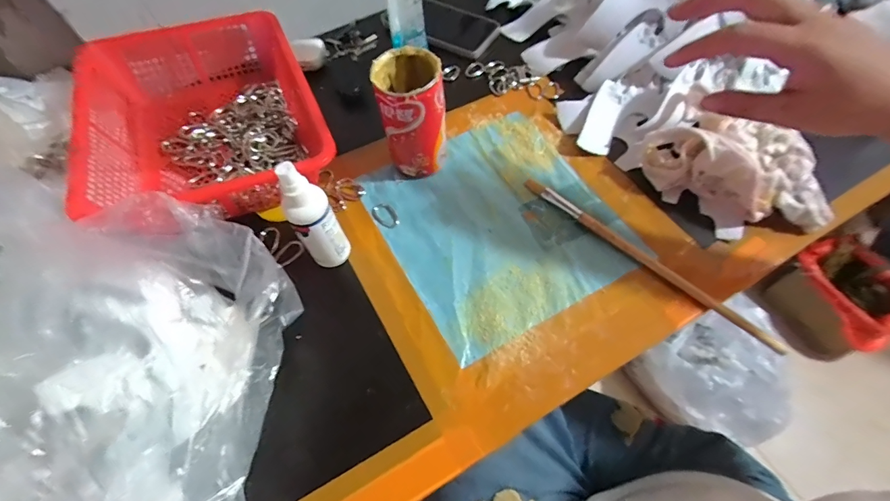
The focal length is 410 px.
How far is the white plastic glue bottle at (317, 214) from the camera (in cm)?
36.3
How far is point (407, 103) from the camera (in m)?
0.394
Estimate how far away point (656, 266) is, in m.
0.392
